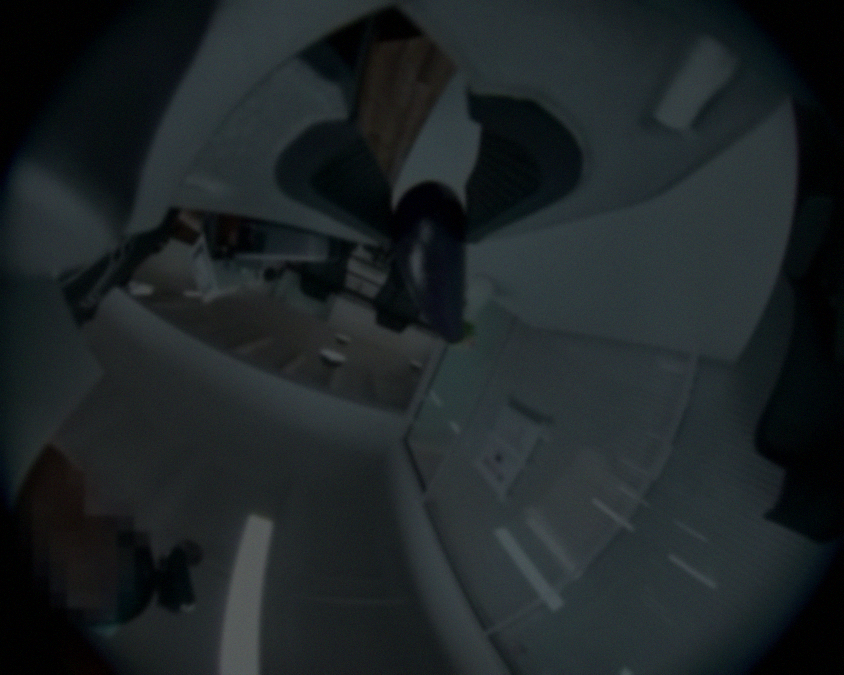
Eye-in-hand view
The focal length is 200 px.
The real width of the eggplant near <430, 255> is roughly 3.8 cm.
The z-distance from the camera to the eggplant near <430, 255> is 10.1 cm.
